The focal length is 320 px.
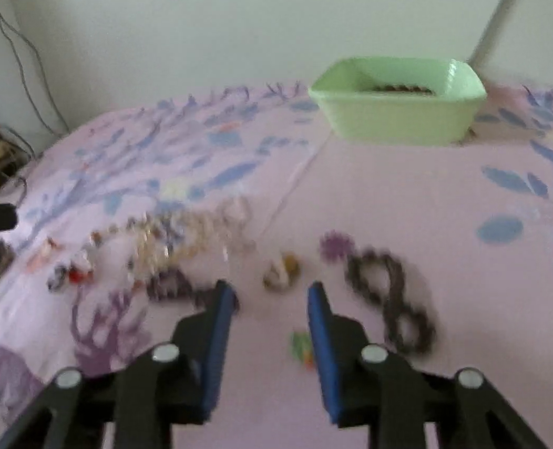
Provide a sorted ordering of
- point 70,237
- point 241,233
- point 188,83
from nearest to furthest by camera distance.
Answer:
point 241,233 < point 70,237 < point 188,83

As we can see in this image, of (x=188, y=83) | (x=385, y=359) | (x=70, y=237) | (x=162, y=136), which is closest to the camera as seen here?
(x=385, y=359)

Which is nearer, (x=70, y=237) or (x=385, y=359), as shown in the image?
(x=385, y=359)

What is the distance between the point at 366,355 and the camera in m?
0.077

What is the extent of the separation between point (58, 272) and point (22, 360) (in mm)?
97

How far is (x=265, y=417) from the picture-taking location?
0.449ft

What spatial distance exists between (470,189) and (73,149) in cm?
63.6

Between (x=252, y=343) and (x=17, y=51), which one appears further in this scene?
(x=17, y=51)

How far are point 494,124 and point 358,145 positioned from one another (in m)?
0.167

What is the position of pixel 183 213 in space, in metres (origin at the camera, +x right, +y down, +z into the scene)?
(-0.082, -0.010, 0.276)

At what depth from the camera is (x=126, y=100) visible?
606 mm

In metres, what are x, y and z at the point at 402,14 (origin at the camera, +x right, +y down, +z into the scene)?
(0.162, -0.263, 0.323)

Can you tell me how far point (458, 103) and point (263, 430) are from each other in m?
0.274

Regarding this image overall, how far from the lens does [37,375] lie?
0.173m

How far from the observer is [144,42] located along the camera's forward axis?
19.15 inches

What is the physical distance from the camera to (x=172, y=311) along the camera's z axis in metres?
0.198

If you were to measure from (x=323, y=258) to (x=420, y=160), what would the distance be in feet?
0.453

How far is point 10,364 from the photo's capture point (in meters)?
0.183

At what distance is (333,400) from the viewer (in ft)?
0.225

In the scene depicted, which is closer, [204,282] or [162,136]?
[204,282]

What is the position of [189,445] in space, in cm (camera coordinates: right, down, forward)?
(-4.3, 11.2, 13.1)

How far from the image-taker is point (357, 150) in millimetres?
293

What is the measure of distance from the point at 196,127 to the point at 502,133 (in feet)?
1.282
